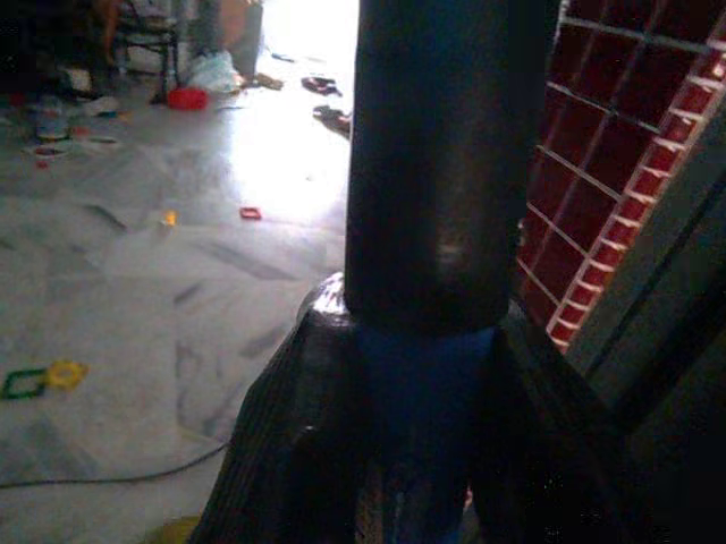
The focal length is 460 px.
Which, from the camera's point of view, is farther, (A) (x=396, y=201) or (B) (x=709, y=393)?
(B) (x=709, y=393)

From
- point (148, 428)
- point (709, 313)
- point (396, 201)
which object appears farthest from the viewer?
point (148, 428)

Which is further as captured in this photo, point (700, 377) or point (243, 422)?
point (700, 377)

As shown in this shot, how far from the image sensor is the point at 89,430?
902 mm

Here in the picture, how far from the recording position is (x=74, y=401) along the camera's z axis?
3.087 ft

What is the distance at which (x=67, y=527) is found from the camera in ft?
2.557

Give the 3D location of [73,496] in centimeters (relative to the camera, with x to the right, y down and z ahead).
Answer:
(-50.8, 40.3, 81.1)

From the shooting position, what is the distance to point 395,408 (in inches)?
2.68

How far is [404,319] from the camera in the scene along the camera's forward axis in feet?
0.209

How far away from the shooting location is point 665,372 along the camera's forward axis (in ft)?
1.347

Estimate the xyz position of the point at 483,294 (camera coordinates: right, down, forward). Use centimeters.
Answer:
(1.7, 0.4, 6.4)

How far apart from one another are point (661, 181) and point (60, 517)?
3.238 feet

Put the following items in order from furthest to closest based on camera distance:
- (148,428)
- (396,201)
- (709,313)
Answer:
(148,428) → (709,313) → (396,201)

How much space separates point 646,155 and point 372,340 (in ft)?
1.143

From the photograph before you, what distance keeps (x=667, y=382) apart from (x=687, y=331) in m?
0.060

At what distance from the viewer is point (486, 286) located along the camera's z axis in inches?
2.50

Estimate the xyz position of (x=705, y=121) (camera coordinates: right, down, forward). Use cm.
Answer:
(22.7, -9.6, 30.7)

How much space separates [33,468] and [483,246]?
104.6 cm

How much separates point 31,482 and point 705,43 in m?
1.088

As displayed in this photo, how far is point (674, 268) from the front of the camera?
358 mm

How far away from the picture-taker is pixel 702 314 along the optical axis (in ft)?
1.223

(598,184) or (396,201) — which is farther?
(598,184)

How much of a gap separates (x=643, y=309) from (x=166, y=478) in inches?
33.19
